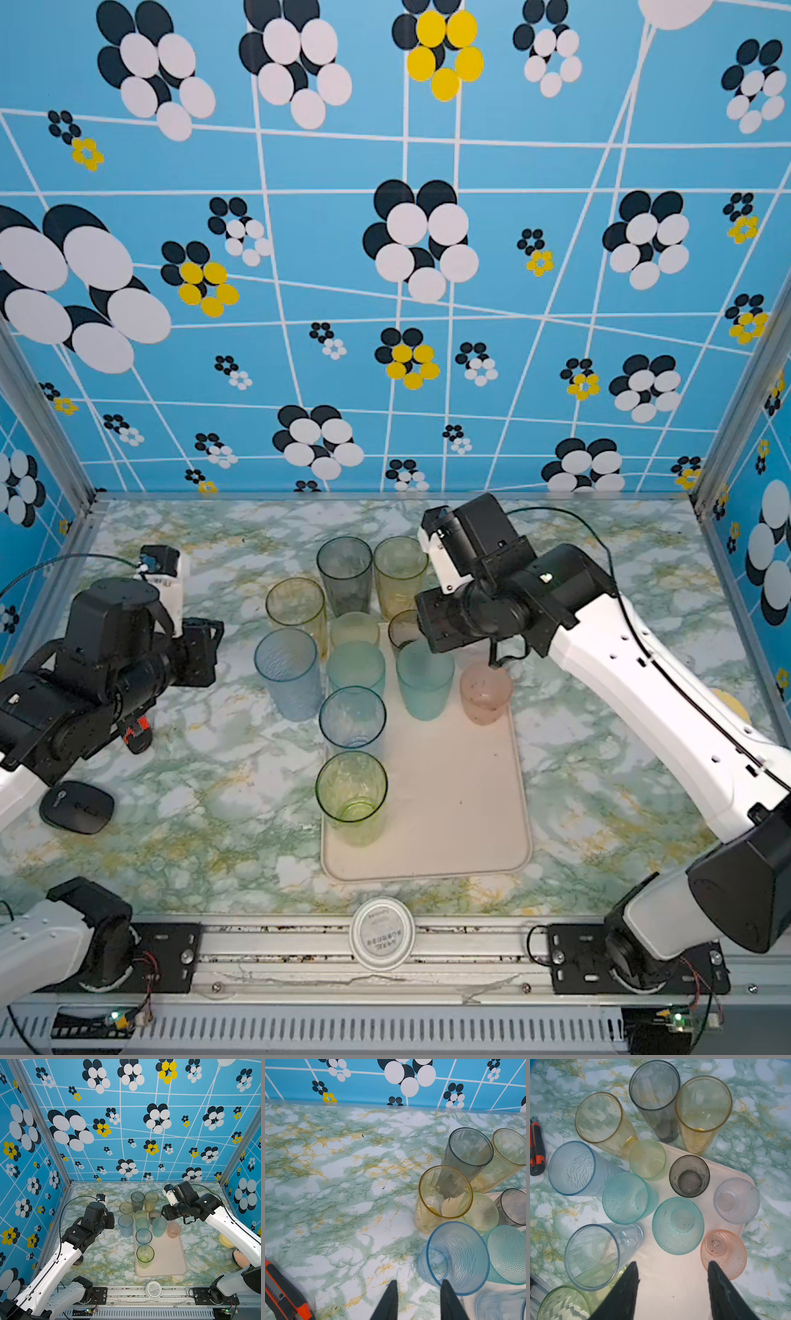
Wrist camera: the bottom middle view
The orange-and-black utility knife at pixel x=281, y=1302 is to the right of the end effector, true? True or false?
False
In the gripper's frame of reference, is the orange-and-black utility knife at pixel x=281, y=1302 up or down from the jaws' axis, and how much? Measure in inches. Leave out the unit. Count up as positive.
-6.6
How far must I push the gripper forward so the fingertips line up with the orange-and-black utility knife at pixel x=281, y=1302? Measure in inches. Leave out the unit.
3.9
